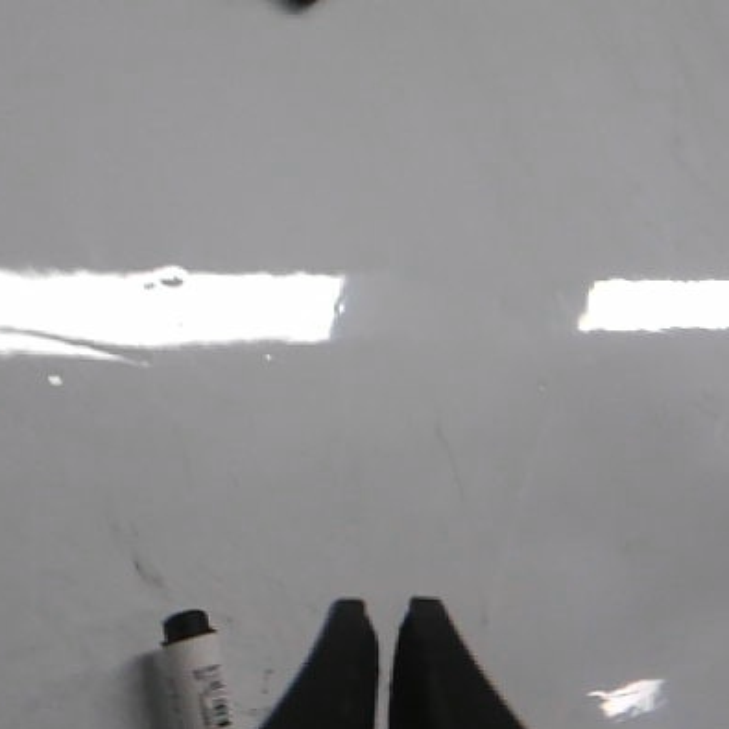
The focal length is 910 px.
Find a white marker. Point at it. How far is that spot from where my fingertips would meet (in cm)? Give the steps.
Where the fingertips would meet: at (386, 664), depth ≈ 11.6 cm
White marker: at (198, 696), depth ≈ 25.6 cm
Ahead = object depth − fingertip depth = 25.6 − 11.6 = 14.0 cm
Right of the fingertips ≈ -5.3 cm
Down from the fingertips ≈ 4.8 cm
Total distance = √(ahead² + right² + down²) = √(14.0² + (-5.3)² + 4.8²) = 15.7 cm
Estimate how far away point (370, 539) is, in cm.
32.8
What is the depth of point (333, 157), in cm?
37.1
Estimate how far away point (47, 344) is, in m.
0.290
